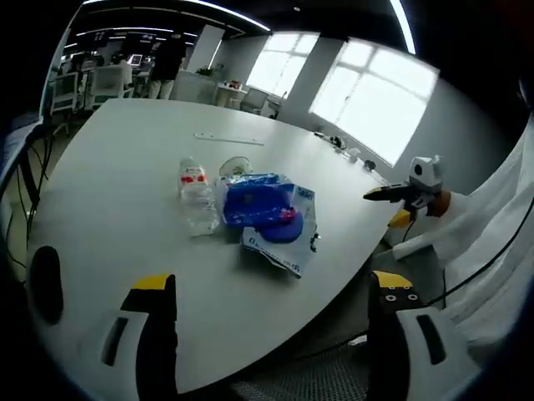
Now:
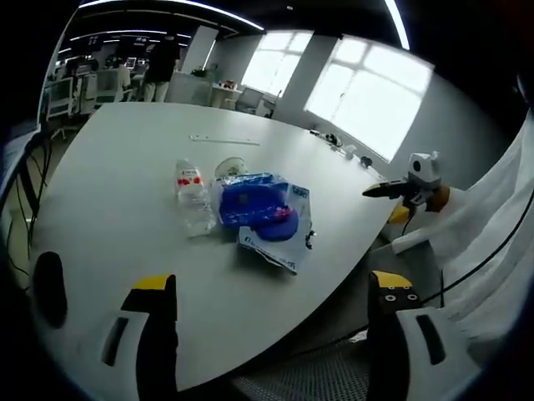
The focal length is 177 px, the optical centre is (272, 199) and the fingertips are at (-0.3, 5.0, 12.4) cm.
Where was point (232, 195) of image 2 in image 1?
[237, 194]
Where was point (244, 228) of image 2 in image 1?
[248, 229]
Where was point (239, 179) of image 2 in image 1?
[244, 178]
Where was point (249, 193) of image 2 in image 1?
[254, 193]
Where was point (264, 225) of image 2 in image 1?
[268, 227]
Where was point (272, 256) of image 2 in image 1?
[276, 258]
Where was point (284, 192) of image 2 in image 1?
[289, 193]
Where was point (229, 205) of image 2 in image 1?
[233, 205]
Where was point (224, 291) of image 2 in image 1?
[225, 292]
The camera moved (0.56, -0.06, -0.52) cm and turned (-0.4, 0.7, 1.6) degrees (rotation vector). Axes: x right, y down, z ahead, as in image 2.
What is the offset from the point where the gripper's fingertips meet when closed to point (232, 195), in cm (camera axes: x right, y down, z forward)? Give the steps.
In image 1: (237, 194)
Lens distortion: small
With the camera's turn undone = (237, 194) rotated by (0.4, -0.7, -1.6) degrees = (235, 194)
Shift in x = 235 − 232 = 3 px, too small to triangulate
Depth by eye ≈ 28.0 cm
Right of the camera ≈ -6.5 cm
Down from the camera ≈ -0.6 cm
From the fingertips = (right, down, depth) − fingertips = (-6.5, -0.6, 28.0) − (-0.3, 5.0, 12.4) = (-6.2, -5.6, 15.6) cm
If I closed now, would that point be between the fingertips? no
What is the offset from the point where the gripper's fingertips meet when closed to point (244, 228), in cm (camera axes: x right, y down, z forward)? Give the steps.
In image 1: (248, 229)
Lens distortion: small
With the camera's turn undone = (248, 229) rotated by (0.4, -0.7, -1.6) degrees = (247, 228)
Shift in x = 247 − 244 = 3 px, too small to triangulate
Depth by eye ≈ 27.4 cm
Right of the camera ≈ -4.5 cm
Down from the camera ≈ 4.6 cm
From the fingertips = (right, down, depth) − fingertips = (-4.5, 4.6, 27.4) − (-0.3, 5.0, 12.4) = (-4.2, -0.4, 15.0) cm
If I closed now, would that point be between the fingertips? no
